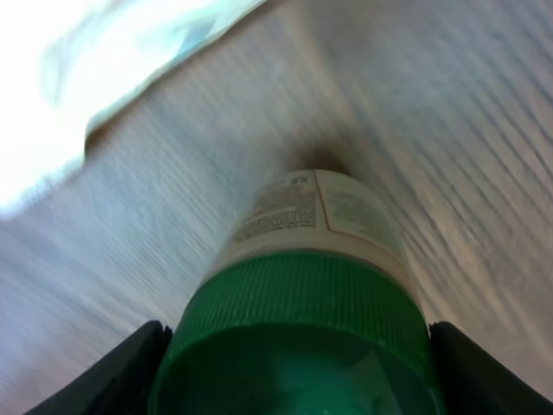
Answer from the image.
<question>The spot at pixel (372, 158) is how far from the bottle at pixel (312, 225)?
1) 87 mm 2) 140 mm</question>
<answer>1)</answer>
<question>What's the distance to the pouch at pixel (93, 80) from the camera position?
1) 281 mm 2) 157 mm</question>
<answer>2)</answer>
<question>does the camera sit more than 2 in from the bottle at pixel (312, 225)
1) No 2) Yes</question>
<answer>2)</answer>
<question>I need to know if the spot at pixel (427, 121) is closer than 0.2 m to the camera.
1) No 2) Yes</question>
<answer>2)</answer>
